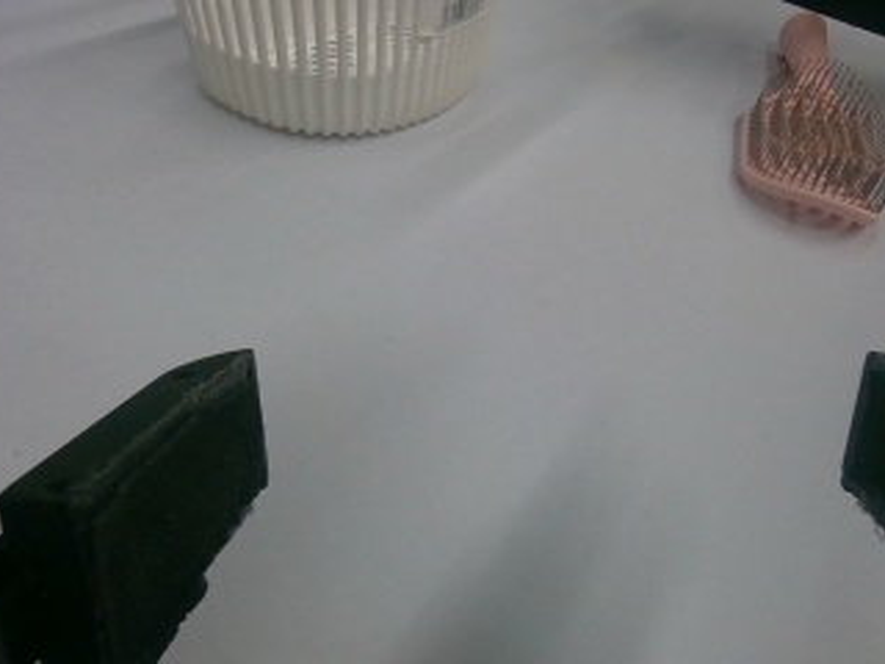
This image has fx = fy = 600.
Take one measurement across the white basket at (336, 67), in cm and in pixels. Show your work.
Actual size ~ 12.8 cm
Edges: (197, 67), (479, 67)
Apparent size = 479 - 197 = 282 px
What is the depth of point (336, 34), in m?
0.232
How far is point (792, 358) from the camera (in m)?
0.231
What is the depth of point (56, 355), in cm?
18.0
